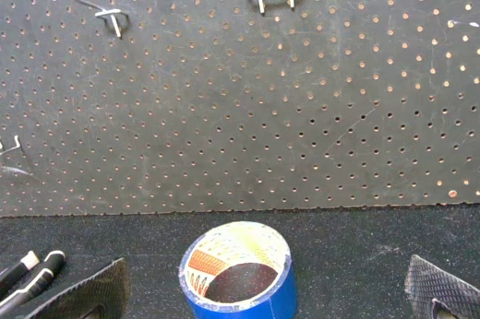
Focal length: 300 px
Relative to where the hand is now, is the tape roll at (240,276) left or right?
For the tape roll at (240,276), it's left.

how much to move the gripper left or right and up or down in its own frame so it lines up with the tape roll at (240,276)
Shift 2.9 cm left and 15.3 cm down.

